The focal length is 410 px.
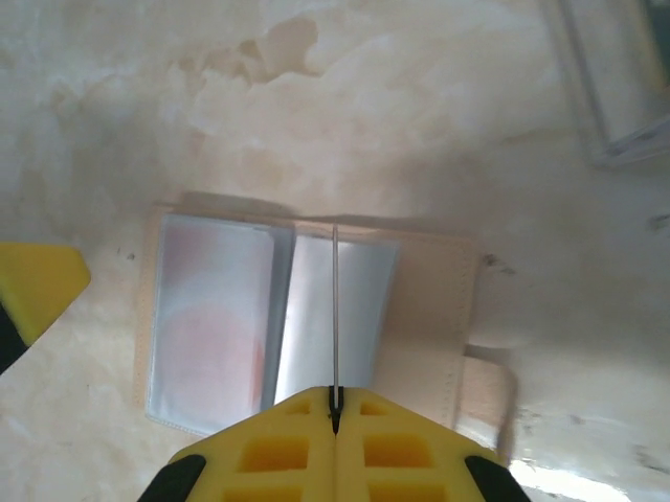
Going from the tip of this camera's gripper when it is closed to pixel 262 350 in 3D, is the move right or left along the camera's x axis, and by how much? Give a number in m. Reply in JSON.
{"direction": "left", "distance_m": 0.032}

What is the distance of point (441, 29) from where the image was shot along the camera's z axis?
0.155 meters

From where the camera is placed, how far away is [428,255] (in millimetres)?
157

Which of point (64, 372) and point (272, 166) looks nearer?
point (272, 166)

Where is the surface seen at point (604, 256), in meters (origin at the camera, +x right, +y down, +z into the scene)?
(0.089, 0.000, 0.135)

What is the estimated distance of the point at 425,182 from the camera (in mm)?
158

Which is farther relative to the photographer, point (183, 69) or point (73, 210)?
point (73, 210)

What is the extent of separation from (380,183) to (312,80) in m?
0.055

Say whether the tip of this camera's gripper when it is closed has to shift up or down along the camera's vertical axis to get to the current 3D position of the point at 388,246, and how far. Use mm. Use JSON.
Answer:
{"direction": "up", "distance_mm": 39}

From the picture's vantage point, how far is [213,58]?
0.642 feet

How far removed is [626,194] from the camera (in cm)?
13.2

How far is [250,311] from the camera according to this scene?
179 mm

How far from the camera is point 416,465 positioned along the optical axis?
0.071 metres

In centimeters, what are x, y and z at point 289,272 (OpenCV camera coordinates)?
(-1.9, 0.7, 17.0)

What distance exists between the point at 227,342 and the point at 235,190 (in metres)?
0.069

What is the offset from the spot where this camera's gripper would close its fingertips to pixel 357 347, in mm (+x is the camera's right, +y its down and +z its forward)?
(8, 0, 66)

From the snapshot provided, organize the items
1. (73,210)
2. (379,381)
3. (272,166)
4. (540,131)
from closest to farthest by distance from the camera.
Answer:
(540,131), (379,381), (272,166), (73,210)

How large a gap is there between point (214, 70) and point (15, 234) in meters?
0.173

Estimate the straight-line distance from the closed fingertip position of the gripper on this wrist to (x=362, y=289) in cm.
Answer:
7.0

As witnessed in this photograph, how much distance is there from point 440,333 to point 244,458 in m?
0.104

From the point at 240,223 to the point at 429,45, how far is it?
106mm

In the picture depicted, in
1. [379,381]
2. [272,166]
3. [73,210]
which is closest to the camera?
[379,381]

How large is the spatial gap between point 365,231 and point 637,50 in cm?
10.7

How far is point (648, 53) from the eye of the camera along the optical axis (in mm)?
128

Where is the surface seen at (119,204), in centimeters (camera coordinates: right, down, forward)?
(-11.6, -2.8, 22.0)

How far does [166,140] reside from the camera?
20.7 cm
